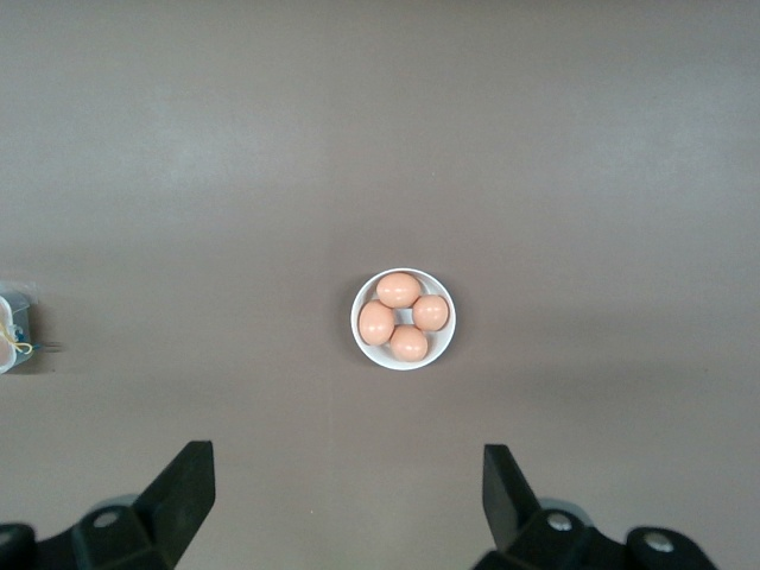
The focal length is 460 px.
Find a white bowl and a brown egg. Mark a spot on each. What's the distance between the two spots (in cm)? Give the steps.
White bowl: at (439, 339), depth ≈ 53.9 cm
Brown egg: at (397, 287), depth ≈ 51.8 cm
Offset in the image plane ≈ 7.8 cm
Depth offset = 53.9 − 51.8 = 2.1 cm
Distance = √(offset in the image plane² + depth offset²) = √(7.8² + 2.1²) = 8.1 cm
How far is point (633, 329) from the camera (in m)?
0.57
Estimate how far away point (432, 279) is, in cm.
52.9
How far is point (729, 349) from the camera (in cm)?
56.6
